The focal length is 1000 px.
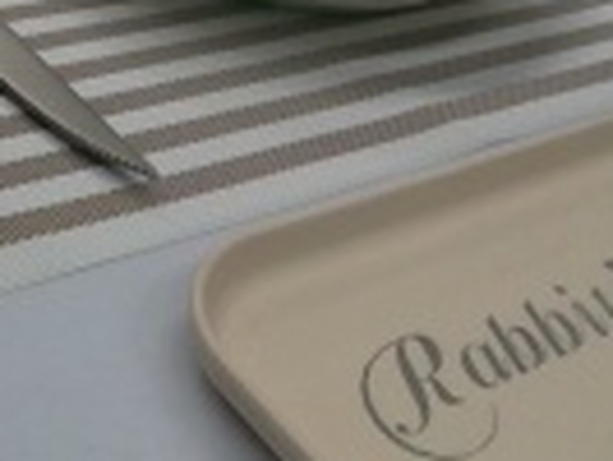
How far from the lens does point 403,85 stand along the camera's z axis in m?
0.356

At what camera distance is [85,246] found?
24.9 cm

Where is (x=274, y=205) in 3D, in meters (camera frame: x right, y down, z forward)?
(-0.010, -0.007, 0.283)

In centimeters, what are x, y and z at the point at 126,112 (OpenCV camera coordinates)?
(-5.5, -3.6, 30.4)

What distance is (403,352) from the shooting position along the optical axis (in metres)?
0.241

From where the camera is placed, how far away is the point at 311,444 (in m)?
0.199

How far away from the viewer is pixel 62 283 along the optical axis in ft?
0.776

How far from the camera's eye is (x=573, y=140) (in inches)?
12.70

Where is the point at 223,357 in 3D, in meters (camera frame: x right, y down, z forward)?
(-0.018, 0.026, 0.210)

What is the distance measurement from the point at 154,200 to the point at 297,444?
0.318 ft

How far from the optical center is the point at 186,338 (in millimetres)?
232

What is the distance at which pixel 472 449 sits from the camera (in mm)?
223

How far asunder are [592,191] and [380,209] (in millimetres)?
78

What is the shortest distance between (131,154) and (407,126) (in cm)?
9.9

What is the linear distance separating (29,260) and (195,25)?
15.1 cm

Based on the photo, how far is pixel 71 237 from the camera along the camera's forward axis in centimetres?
25.1
